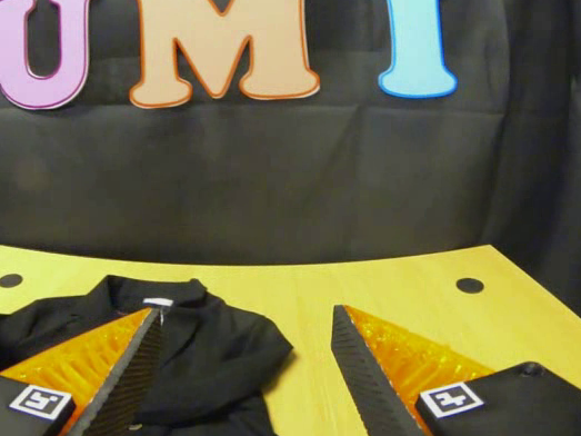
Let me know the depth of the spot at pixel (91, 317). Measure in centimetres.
Approx. 47.9 centimetres
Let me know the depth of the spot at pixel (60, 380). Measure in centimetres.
Approx. 8.0 centimetres
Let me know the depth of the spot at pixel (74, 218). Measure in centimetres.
Approx. 68.4 centimetres
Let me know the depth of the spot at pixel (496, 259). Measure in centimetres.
Approx. 70.1 centimetres
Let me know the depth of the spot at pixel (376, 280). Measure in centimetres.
Approx. 65.1 centimetres
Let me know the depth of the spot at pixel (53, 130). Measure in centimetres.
Approx. 59.9 centimetres
